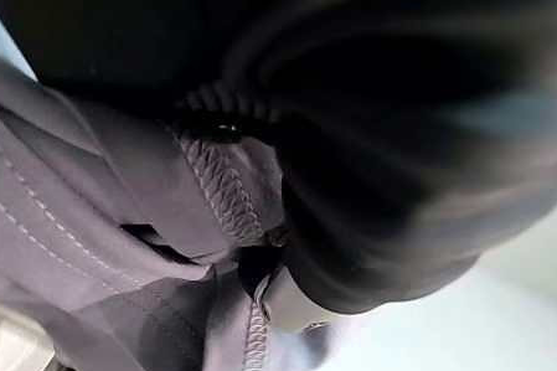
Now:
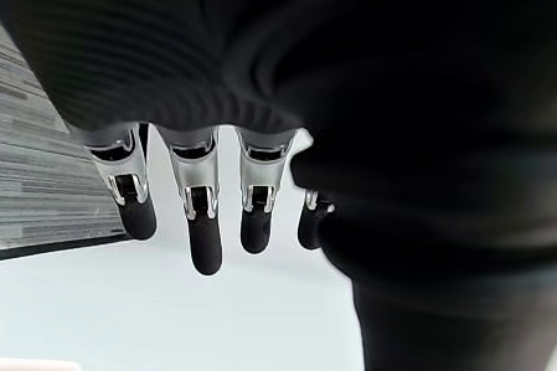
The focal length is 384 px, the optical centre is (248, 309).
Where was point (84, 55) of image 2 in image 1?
on the gripper
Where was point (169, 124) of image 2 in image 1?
on the gripper
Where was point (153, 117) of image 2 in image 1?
on the gripper
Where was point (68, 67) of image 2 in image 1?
on the gripper
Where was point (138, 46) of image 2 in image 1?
on the gripper
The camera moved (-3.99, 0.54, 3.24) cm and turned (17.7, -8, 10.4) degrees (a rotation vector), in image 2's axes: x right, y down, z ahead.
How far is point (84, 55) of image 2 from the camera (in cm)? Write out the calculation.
Same point in image 1: it moves with the camera, so can't triangulate
Estimated depth ≈ 7.3 cm
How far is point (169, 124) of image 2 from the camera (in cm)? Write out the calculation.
Same point in image 1: it moves with the camera, so can't triangulate
Estimated depth ≈ 9.6 cm
